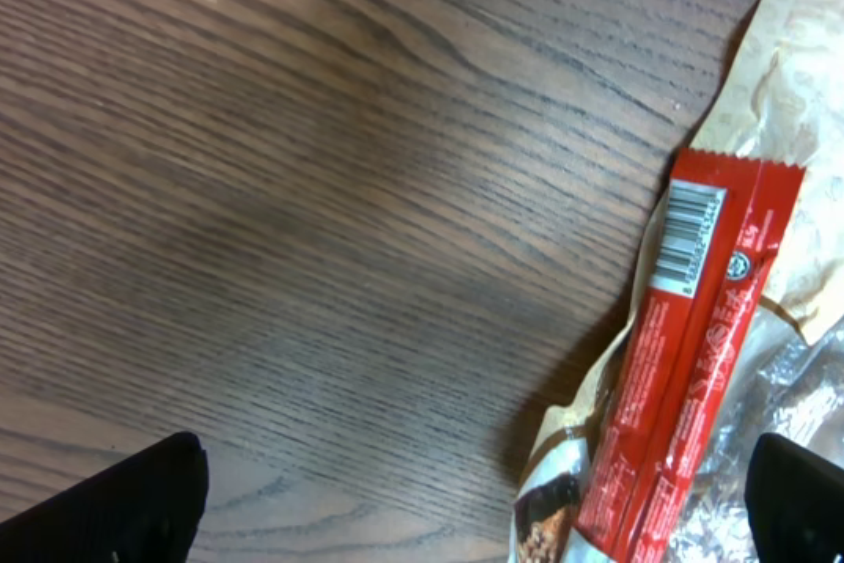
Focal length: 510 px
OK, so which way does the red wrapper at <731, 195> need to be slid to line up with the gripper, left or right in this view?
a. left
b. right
a
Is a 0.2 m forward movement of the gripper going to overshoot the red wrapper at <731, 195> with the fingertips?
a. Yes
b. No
a
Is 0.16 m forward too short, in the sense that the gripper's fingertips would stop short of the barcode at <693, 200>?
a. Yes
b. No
b
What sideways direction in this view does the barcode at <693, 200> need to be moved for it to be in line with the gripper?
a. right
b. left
b
